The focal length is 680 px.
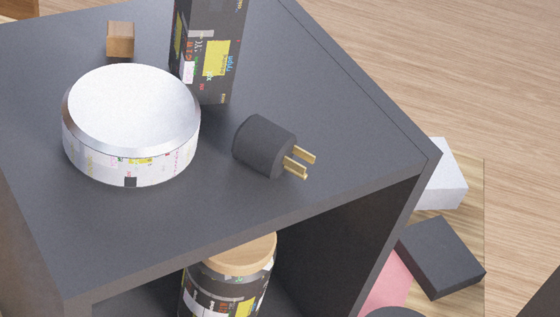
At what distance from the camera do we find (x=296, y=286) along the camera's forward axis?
718 millimetres

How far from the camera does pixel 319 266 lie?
0.665m

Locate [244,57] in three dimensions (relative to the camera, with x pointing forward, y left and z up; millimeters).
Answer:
(530, 28, 79)

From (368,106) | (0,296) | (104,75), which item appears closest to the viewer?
(104,75)

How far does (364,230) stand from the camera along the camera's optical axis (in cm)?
58.3

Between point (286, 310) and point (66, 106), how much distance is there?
0.396 m

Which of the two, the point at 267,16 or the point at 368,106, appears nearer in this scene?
the point at 368,106

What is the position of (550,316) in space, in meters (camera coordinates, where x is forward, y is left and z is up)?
(1.095, -0.436, -0.255)

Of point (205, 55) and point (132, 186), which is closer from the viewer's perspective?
point (132, 186)

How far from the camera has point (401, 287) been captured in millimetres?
795

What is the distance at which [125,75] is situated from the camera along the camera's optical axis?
17.18 inches

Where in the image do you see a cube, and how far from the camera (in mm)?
(120, 39), 488 mm

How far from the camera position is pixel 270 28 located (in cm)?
56.4

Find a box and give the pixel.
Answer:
[438,257]

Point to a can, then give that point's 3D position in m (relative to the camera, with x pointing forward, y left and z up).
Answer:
(130,125), at (0.407, 0.090, 0.020)

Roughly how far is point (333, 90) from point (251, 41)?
80 millimetres

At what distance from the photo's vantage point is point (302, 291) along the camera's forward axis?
0.710m

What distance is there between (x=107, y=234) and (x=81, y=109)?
7.7cm

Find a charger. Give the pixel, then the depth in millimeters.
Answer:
(268, 148), 427 millimeters

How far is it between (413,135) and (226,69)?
0.148 m

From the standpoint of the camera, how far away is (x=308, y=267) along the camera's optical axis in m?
0.683
